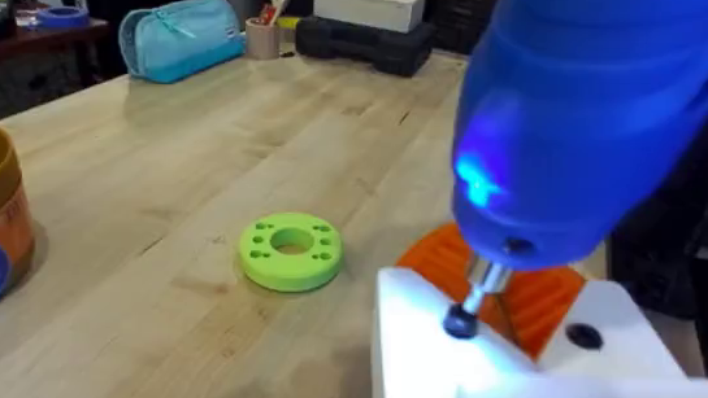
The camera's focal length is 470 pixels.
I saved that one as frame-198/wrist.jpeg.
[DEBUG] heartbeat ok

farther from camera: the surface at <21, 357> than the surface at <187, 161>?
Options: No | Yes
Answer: No
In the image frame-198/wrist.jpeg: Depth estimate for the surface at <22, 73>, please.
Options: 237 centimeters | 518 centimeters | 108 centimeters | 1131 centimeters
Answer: 237 centimeters
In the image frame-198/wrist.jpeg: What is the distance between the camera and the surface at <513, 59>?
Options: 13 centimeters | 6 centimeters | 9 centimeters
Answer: 9 centimeters
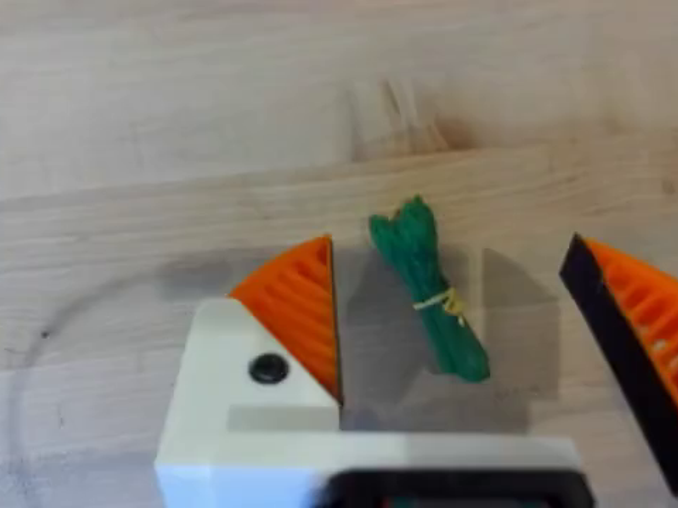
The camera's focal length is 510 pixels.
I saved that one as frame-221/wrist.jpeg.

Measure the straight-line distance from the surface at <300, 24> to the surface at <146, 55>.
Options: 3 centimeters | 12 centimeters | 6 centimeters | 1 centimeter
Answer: 6 centimeters
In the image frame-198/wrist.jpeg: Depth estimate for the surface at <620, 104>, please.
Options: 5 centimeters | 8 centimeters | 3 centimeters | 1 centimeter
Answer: 8 centimeters
